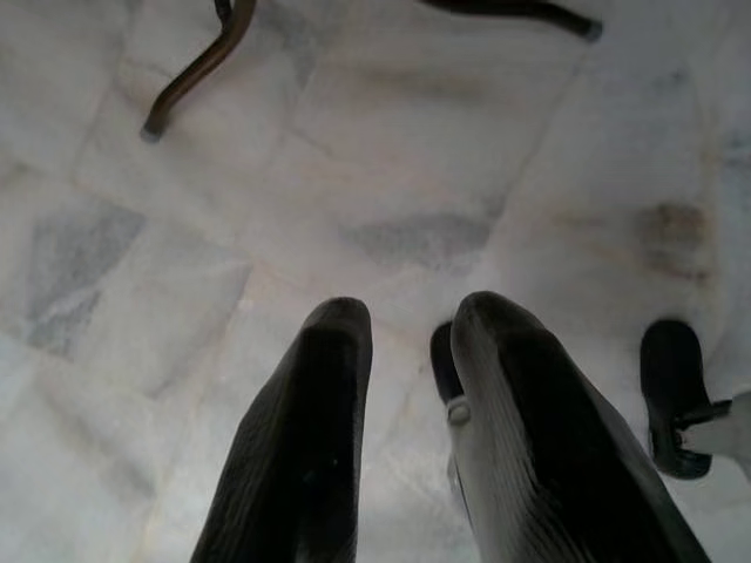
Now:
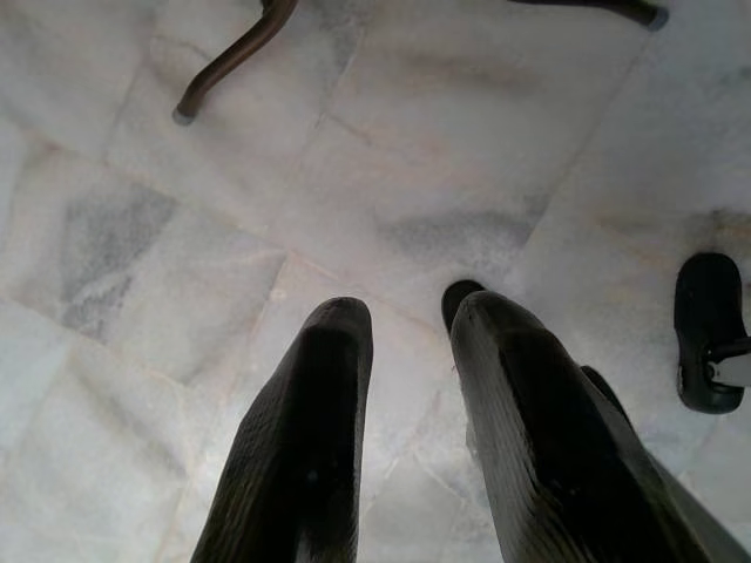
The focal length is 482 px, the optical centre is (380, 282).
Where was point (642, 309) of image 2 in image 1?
[600, 303]
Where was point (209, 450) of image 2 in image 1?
[178, 466]
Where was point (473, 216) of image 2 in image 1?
[433, 219]
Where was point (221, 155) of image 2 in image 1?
[188, 170]
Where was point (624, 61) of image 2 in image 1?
[567, 70]
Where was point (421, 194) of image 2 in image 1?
[383, 200]
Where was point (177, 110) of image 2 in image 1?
[144, 128]
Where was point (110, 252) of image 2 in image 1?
[78, 269]
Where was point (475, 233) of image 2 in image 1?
[436, 236]
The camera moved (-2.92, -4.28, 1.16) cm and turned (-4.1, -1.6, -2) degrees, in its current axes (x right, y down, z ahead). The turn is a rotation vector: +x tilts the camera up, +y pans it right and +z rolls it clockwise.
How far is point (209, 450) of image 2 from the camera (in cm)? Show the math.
In image 1: (178, 466)
Lens distortion: small
Without the rotation = (178, 466) rotated by (4.1, 1.6, 2) degrees = (193, 419)
Parallax in y = 419 − 450 = -31 px
Pixels from centre = 419 − 282 = 137 px
Depth = (focal length × move down − pixels from centre × move ahead) / parallax = (482 × (-4.28) − 137 × 1.16) / (-31) = (-2062.96 − 158.92) / (-31) = -2221.88 / (-31) = 71.7 cm
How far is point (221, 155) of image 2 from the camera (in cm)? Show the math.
In image 1: (188, 170)
Lens distortion: small
Without the rotation = (188, 170) rotated by (4.1, 1.6, 2) degrees = (204, 128)
Parallax in y = 128 − 155 = -27 px
Pixels from centre = 128 − 282 = -154 px
Depth = (focal length × move down − pixels from centre × move ahead) / parallax = (482 × (-4.28) − (-154) × 1.16) / (-27) = (-2062.96 − (-178.64)) / (-27) = -1884.32 / (-27) = 69.8 cm
